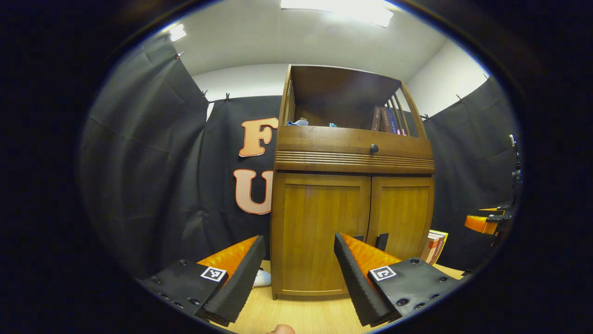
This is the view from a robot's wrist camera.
Camera-to-white shoe @ (263, 277) range? Tell me briefly. Estimated at 50.7 cm.
Compute the norm of the vector from the round knob @ (373, 148) to the white shoe @ (263, 277). Tell me briefly. Around 76.4 cm, point to point.
How far does the wooden shoe cabinet @ (352, 153) sit from the dark handle @ (381, 241)? Tell me briefly. Around 30.6 cm.
